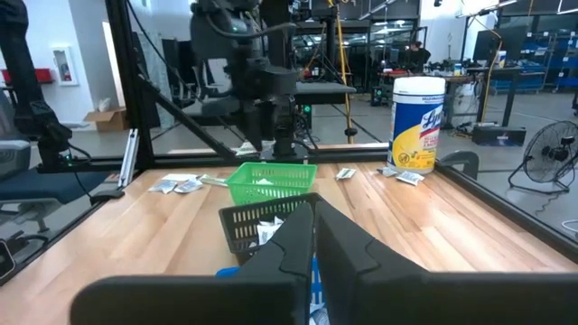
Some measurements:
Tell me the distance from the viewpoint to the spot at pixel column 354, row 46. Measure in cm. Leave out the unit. 428
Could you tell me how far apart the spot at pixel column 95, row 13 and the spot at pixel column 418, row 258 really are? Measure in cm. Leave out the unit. 502
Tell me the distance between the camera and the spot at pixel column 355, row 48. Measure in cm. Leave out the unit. 428
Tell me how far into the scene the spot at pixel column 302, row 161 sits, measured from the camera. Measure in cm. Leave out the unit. 77
